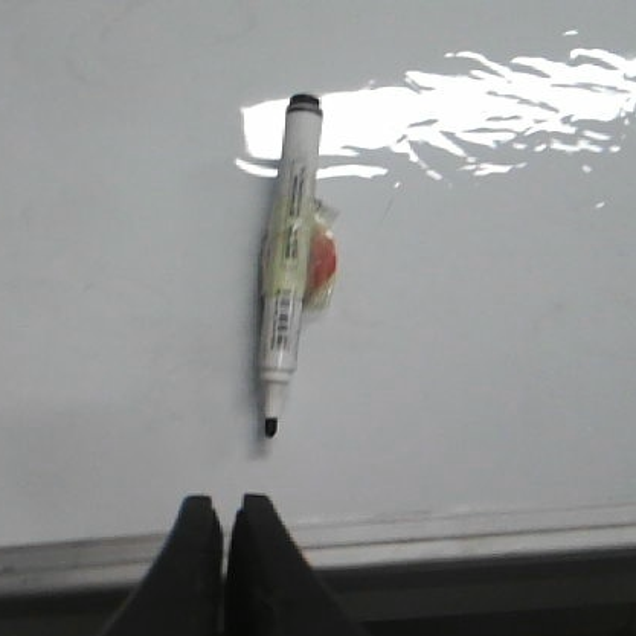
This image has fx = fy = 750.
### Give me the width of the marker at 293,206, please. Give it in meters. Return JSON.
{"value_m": 0.018}

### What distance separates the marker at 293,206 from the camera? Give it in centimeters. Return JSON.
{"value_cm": 29.1}

